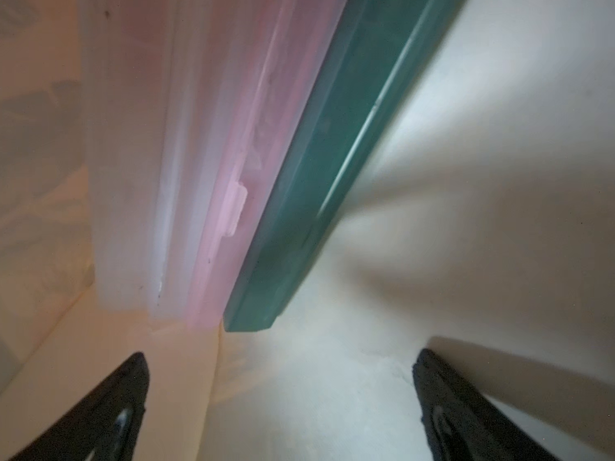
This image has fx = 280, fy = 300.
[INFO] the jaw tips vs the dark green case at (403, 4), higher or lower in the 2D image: lower
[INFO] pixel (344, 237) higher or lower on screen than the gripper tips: higher
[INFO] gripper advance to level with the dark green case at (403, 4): 2.0 centimeters
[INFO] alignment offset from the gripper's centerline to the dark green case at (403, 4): 2.9 centimeters right; 9.9 centimeters up
